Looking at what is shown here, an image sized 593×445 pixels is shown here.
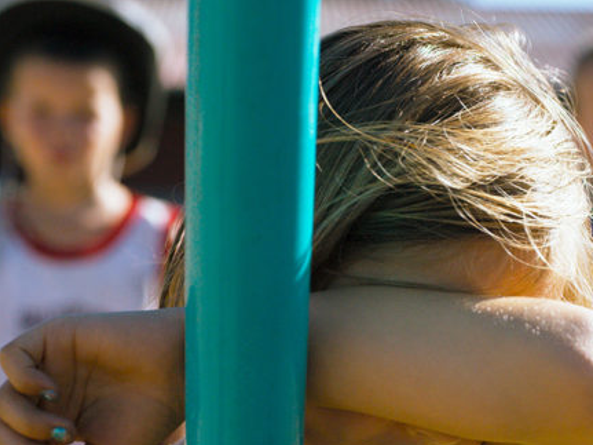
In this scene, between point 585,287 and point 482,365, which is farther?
point 585,287

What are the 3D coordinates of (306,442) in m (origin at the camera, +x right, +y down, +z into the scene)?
(0.01, 0.15, 0.80)

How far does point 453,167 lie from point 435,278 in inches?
3.1

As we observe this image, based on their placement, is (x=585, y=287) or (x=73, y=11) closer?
(x=585, y=287)

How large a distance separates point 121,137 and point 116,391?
77.3 inches

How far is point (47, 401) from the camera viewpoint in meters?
0.66

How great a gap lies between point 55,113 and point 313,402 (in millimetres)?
1735

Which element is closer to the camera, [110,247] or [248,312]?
[248,312]

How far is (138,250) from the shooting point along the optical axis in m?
2.26

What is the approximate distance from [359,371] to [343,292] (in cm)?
8

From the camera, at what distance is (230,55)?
565mm

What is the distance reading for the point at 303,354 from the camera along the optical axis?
1.98 ft

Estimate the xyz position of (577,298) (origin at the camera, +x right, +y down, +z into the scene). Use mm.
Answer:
(221, 59, 924)

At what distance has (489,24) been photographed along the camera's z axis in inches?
42.8

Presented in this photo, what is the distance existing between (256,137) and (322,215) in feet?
0.84

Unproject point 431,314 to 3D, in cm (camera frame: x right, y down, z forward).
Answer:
(8, 5, 69)

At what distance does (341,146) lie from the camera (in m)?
0.84

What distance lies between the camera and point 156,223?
7.67 ft

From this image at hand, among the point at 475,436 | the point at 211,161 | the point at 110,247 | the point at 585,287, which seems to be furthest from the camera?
the point at 110,247

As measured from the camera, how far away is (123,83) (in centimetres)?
249

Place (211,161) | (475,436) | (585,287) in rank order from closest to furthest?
(211,161)
(475,436)
(585,287)

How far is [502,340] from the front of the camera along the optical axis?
678 millimetres

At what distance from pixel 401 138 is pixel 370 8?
16811 millimetres
